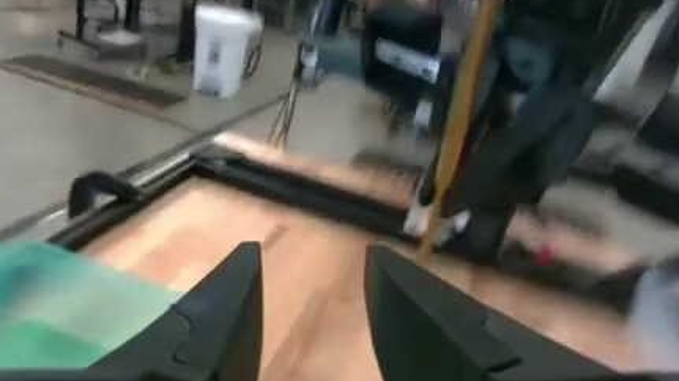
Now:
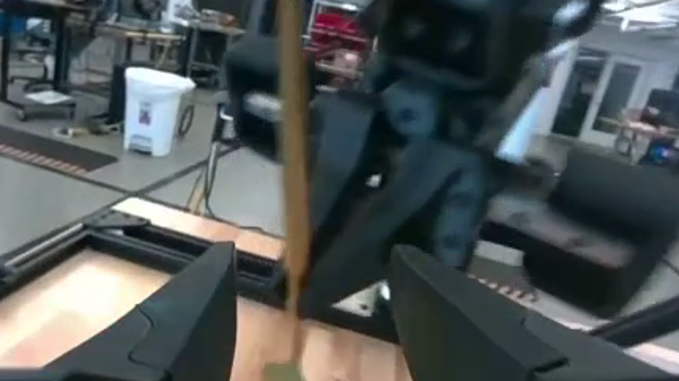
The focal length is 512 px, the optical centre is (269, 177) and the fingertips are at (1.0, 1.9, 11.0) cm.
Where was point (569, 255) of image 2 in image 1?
[651, 181]
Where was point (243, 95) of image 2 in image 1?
[374, 44]
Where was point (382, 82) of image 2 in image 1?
[502, 36]
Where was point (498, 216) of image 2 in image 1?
[594, 146]
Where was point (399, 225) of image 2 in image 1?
[516, 155]
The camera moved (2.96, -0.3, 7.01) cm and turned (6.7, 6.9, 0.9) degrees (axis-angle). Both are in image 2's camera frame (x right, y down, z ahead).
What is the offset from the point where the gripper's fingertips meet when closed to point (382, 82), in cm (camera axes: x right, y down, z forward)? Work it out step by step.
In image 1: (502, 36)
Lens distortion: too large to triangulate
Estimated depth ≈ 21.4 cm
Right of the camera = (x - centre x) × depth / focal length = (382 - 269) × 21.4 / 512 = 4.7 cm
Down from the camera = (y - centre y) × depth / focal length = (82 - 177) × 21.4 / 512 = -4.0 cm
From the fingertips = (right, down, depth) - fingertips = (4.7, -4.0, 21.4) - (1.0, 1.9, 11.0) = (3.7, -5.9, 10.4) cm
Between the fingers? no
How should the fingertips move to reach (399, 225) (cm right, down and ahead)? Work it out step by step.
In image 1: (516, 155)
Lens distortion: too large to triangulate
Estimated depth ≈ 18.1 cm
Right of the camera = (x - centre x) × depth / focal length = (399 - 269) × 18.1 / 512 = 4.6 cm
Down from the camera = (y - centre y) × depth / focal length = (225 - 177) × 18.1 / 512 = 1.7 cm
From the fingertips = (right, down, depth) - fingertips = (4.6, 1.7, 18.1) - (1.0, 1.9, 11.0) = (3.6, -0.2, 7.1) cm
Between the fingers? no
